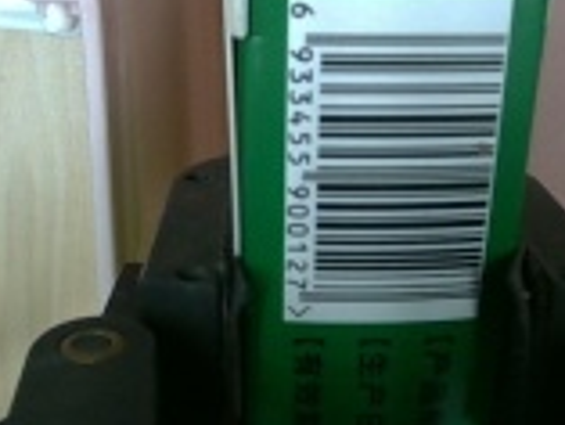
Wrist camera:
> Does the carton at pixel 383,156 appear closer to the camera than pixel 1,84 in this picture?
A: No
B: Yes
B
> Of pixel 296,318 and pixel 41,23, which lies nearer to the camera?
A: pixel 296,318
B: pixel 41,23
A
> Camera-to-pixel 386,329 range?
A: 8.4 cm
B: 2.7 cm
C: 5.8 cm
D: 4.0 cm
A
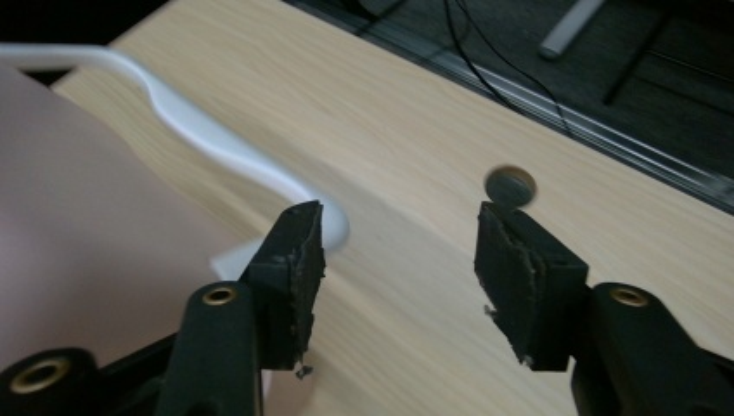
> Does pixel 504,342 appear closer to the camera than pixel 248,30 in this picture?
A: No
B: Yes
B
> Of pixel 553,28 and pixel 598,279, which lies nearer to the camera?
A: pixel 553,28
B: pixel 598,279
B
> Camera-to-pixel 329,345 range?
A: 31.4 cm
B: 18.3 cm
C: 10.7 cm
A
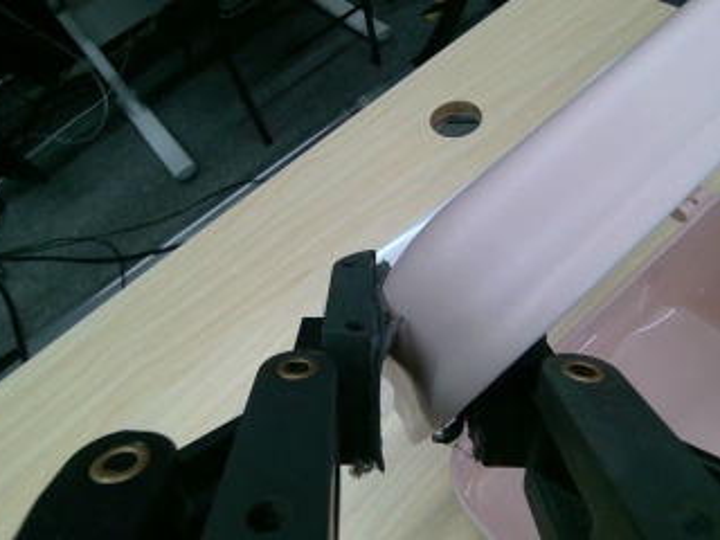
> Does pixel 151,156 appear closer to the camera than pixel 520,363 in this picture?
A: Yes
B: No
B
> Of pixel 610,57 and the pink lid at pixel 581,212, which lies nearer to the camera?
A: the pink lid at pixel 581,212
B: pixel 610,57
A
> Camera-to-pixel 651,509 range?
A: 2.4 cm
B: 4.8 cm
B
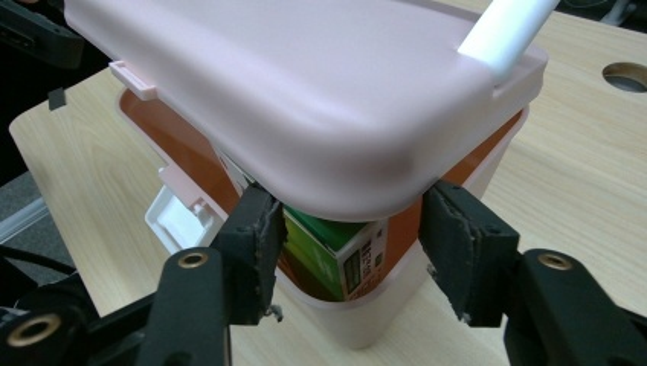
> Does the green carton at pixel 328,249 appear closer to the camera than the white latch at pixel 179,218 in this picture?
A: Yes
B: No
A
> Of pixel 580,87 and pixel 479,334, which lies nearer to the camera?
A: pixel 479,334
B: pixel 580,87
A
> Camera-to-pixel 156,250 range?
A: 29.4 cm
B: 15.2 cm
A
